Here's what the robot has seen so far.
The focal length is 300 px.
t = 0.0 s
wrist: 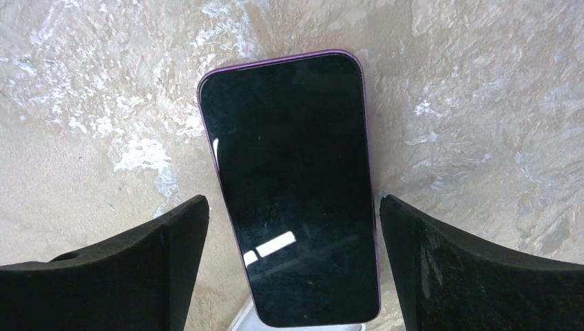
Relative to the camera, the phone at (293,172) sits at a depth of 0.137 metres.
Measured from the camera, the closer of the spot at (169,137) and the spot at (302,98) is the spot at (302,98).
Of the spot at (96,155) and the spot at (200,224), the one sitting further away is the spot at (96,155).
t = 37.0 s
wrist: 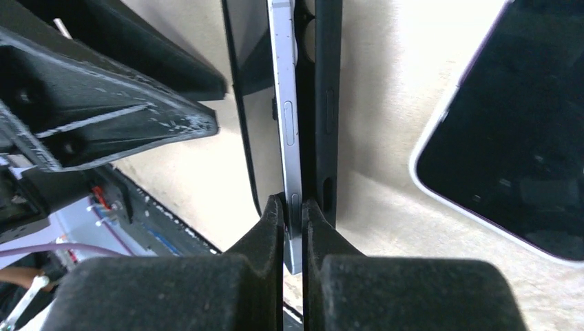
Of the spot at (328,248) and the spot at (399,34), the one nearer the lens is the spot at (328,248).
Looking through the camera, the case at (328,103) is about 0.112 metres away.
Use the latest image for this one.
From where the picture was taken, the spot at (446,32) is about 0.107 metres away.
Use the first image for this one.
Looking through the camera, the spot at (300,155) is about 0.134 metres away.
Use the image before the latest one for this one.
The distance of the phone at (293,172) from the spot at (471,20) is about 0.093 metres.
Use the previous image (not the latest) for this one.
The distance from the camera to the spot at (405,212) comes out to 0.117 metres.
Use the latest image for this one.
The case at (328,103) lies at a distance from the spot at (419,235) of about 0.089 metres.
